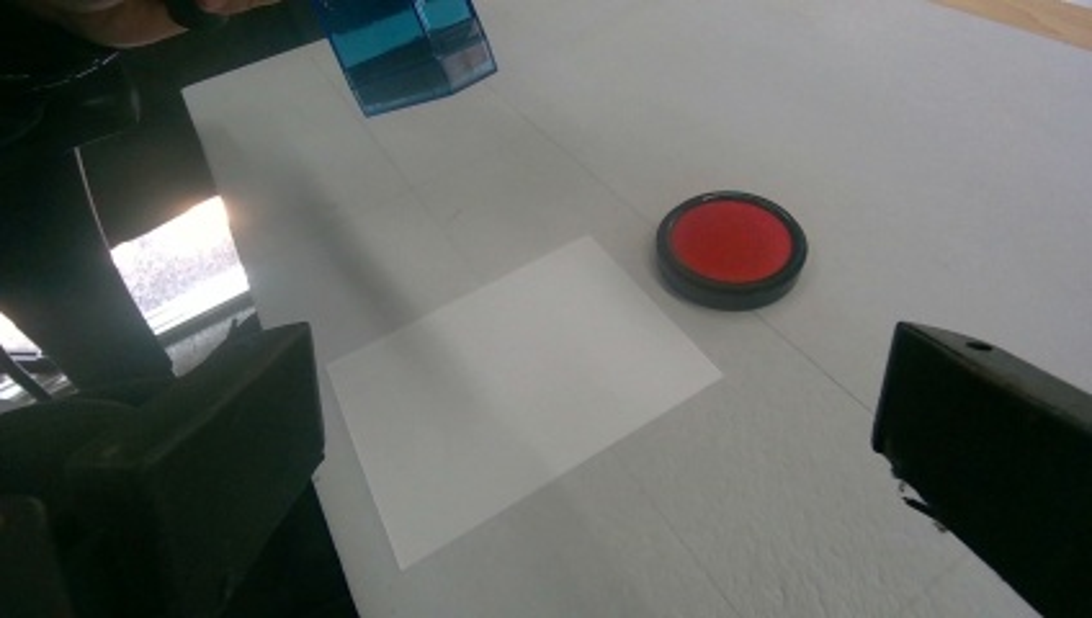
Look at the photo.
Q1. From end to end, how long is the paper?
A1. 14.6 centimetres

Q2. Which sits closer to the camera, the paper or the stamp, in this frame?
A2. the stamp

